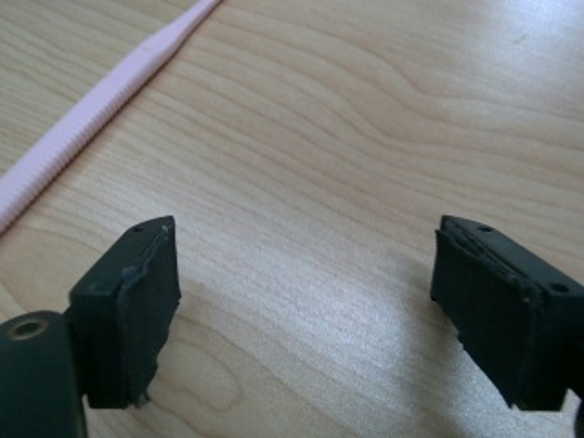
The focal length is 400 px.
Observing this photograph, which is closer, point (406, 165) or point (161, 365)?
point (161, 365)

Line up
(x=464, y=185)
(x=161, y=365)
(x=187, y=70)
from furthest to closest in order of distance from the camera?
(x=187, y=70), (x=464, y=185), (x=161, y=365)

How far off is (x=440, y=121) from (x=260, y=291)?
8.7 cm

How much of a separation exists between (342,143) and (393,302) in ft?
0.185

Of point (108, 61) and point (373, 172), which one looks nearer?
point (373, 172)

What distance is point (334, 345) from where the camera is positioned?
0.342 feet

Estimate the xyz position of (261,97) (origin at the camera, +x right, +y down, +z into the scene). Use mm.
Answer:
(-11, -45, 147)

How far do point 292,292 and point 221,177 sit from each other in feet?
0.149

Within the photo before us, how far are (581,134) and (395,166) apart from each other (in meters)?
0.065

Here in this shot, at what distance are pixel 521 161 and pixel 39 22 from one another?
0.203m

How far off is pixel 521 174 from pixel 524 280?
0.076 metres

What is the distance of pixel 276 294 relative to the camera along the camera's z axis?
0.111 m

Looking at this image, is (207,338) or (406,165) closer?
(207,338)

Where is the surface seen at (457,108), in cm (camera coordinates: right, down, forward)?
(5.8, -3.9, 14.4)

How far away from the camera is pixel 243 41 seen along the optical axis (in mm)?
162

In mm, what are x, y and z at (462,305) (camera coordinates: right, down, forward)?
(35, 18, 83)

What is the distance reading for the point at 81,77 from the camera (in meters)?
0.153

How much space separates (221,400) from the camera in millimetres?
98

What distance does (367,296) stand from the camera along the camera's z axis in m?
0.111

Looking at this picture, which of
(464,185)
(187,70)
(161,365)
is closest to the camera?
(161,365)

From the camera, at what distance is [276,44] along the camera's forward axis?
0.161 m

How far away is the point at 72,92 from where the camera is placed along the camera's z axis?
14.9 cm

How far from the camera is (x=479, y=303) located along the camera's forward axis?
78mm
